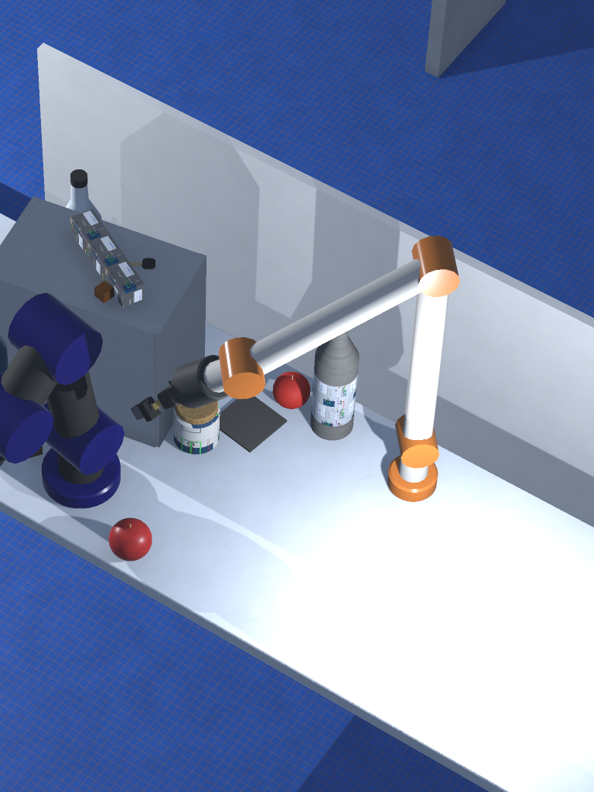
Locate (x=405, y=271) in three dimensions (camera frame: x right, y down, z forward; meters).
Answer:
(0.169, -0.195, 4.078)

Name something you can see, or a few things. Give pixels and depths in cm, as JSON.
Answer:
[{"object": "jar", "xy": [196, 428], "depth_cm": 449.8}, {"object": "cube", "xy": [104, 291], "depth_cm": 435.3}]

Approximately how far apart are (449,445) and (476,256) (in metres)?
0.893

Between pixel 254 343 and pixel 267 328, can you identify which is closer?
pixel 254 343

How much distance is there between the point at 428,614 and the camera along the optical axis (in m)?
4.370

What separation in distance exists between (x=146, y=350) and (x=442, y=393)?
830 millimetres

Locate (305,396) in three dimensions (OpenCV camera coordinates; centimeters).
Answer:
(1.6, 0.1, 460.3)

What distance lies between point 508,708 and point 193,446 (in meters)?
0.726

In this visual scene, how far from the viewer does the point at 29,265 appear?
4415mm

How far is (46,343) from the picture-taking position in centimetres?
412.9

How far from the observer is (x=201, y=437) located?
4.519m

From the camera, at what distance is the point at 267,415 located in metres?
4.617

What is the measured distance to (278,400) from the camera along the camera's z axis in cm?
460.7

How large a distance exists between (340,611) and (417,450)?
0.986 ft

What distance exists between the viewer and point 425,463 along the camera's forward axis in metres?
4.441

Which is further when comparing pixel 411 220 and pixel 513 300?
pixel 411 220

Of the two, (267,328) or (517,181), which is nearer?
(267,328)

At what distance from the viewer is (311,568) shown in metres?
4.419
